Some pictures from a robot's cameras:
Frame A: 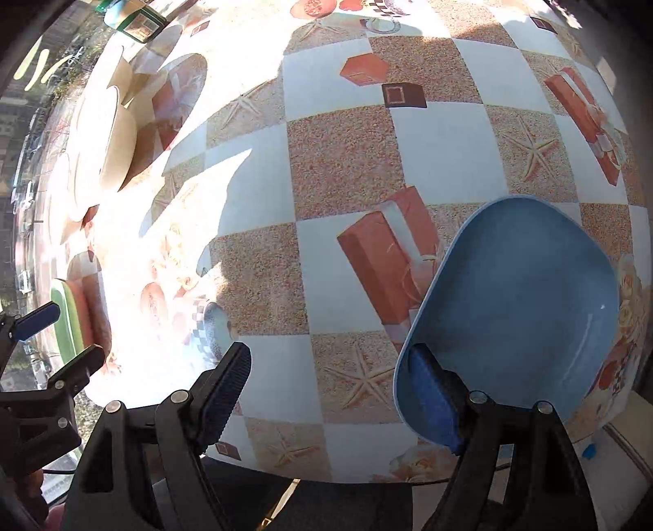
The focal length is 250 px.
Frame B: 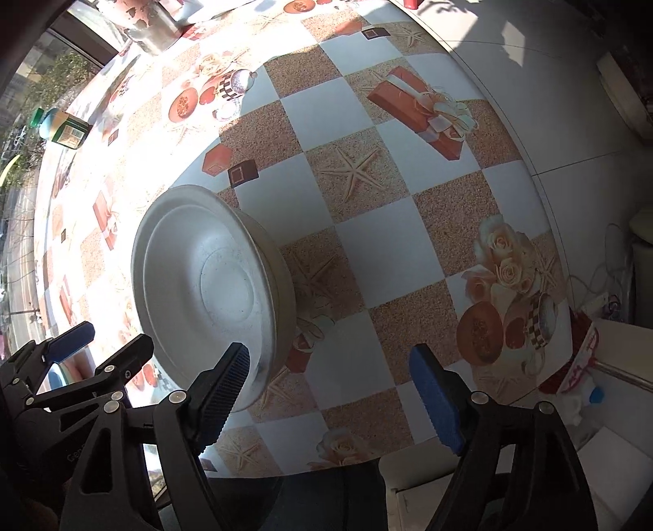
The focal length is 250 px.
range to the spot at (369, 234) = 247 mm
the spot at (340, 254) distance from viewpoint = 251 mm
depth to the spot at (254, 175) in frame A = 165 mm
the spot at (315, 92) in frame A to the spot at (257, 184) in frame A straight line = 81 mm
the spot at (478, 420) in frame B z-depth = 61 mm
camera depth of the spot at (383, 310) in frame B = 248 mm
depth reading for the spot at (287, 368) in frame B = 260 mm
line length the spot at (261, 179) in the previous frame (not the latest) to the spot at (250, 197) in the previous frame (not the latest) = 15 mm
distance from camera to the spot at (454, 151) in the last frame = 225 mm
